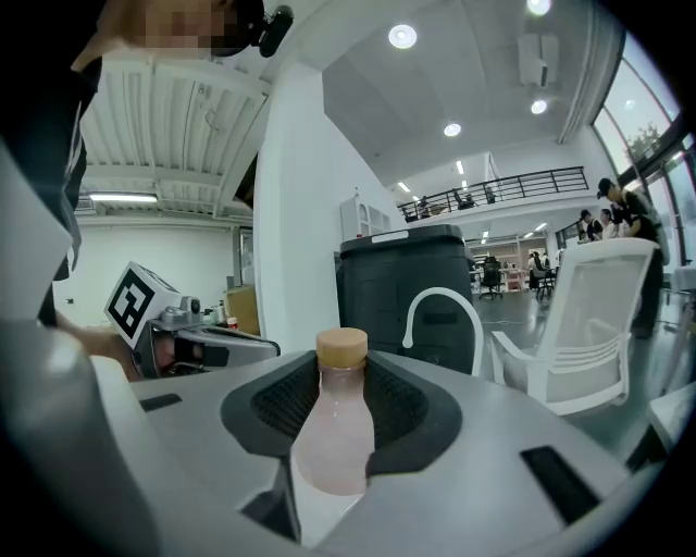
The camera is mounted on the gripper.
the tan cap seen at 343,347 vs the spot at pixel 440,139 nearer ... the tan cap seen at 343,347
lens-to-spot at pixel 409,243 distance ... 0.55m
the spot at pixel 349,188 range from camera ... 2.14m
range to the spot at pixel 452,144 ... 3.60m
the spot at pixel 443,168 distance from lens ... 4.55m
est. distance the tan cap seen at 343,347 to the spot at pixel 443,168 ... 6.62m
estimated 3D distance, the spot at pixel 349,188 to the spot at pixel 440,139 ... 4.03m
estimated 3D distance, the spot at pixel 227,178 to the spot at pixel 335,169 ... 1.53m
